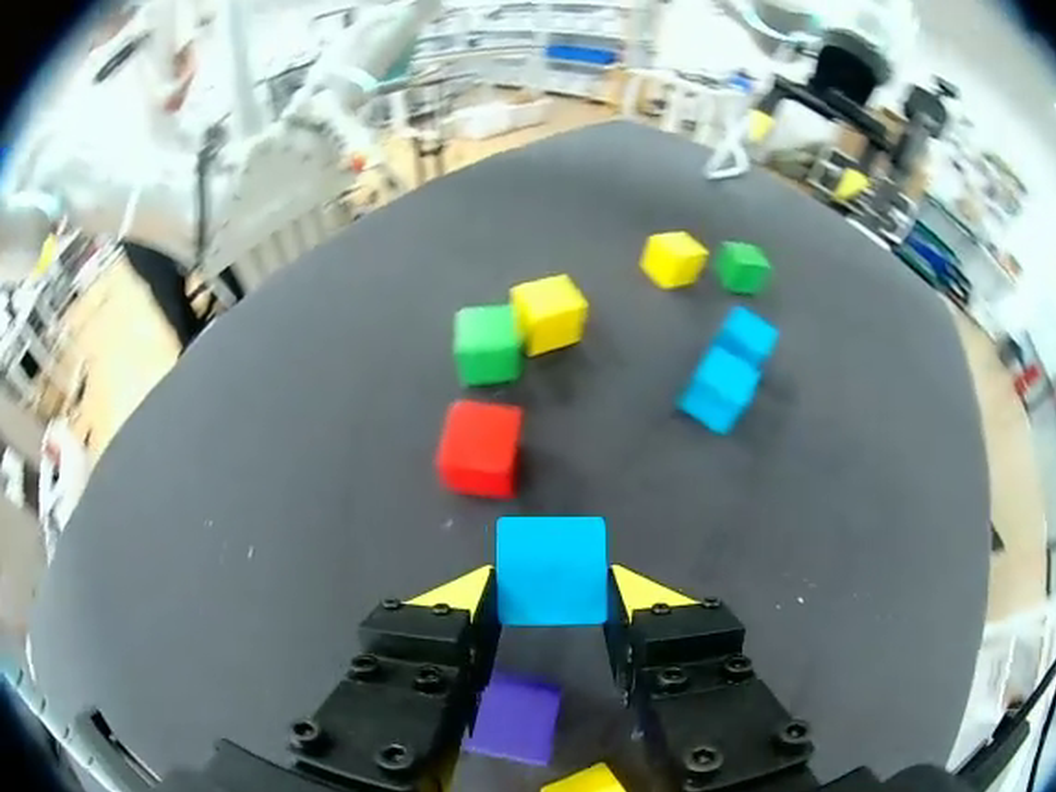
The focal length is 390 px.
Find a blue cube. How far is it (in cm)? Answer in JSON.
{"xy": [552, 569], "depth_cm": 9.8}
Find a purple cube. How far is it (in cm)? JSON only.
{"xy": [514, 719], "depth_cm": 10.3}
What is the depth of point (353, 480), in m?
0.17
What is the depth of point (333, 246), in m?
0.27
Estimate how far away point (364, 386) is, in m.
0.20
